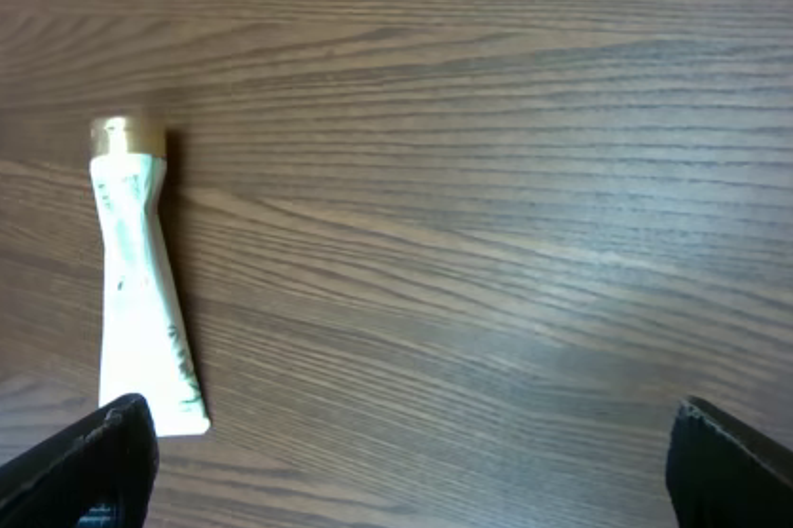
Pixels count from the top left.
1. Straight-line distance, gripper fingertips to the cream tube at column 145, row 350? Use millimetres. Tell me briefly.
roughly 346mm
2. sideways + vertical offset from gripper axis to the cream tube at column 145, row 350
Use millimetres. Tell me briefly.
Shift 170mm to the left and 176mm down.
